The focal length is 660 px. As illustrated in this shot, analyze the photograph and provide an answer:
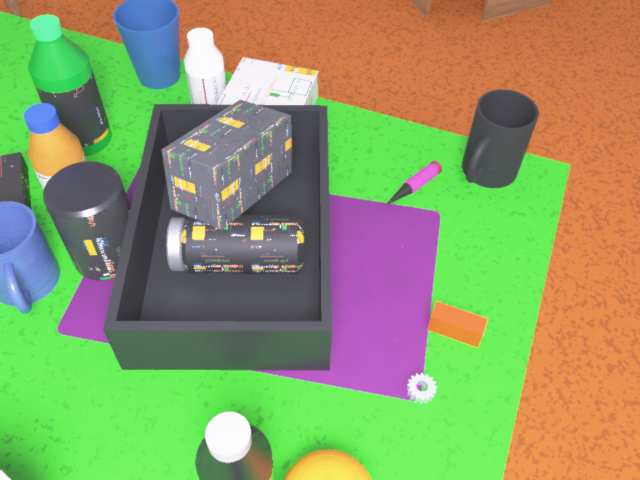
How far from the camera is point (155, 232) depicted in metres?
0.731

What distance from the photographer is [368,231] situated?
2.446ft

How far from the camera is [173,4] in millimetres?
848

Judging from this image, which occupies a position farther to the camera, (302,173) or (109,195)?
(302,173)

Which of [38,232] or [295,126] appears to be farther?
[295,126]

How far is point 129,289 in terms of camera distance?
62.5 cm

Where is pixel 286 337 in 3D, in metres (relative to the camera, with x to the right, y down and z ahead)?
(-0.030, 0.087, 0.587)

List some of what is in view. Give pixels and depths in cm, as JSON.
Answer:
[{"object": "block", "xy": [457, 324], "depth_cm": 64.3}, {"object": "mug", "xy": [24, 259], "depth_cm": 63.4}]

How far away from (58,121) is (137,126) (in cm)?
20.7

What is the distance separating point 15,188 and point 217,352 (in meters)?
0.322

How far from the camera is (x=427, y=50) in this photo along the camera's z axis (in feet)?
6.982

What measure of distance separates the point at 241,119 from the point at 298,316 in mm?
213

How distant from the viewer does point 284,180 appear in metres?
0.788

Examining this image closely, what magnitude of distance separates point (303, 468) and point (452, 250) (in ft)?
1.040

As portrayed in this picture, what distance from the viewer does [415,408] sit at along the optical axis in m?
0.615

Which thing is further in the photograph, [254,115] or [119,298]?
[254,115]

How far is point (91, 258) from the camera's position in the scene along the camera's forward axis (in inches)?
26.07

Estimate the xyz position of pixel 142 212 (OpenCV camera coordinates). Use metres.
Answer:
(-0.181, -0.028, 0.673)
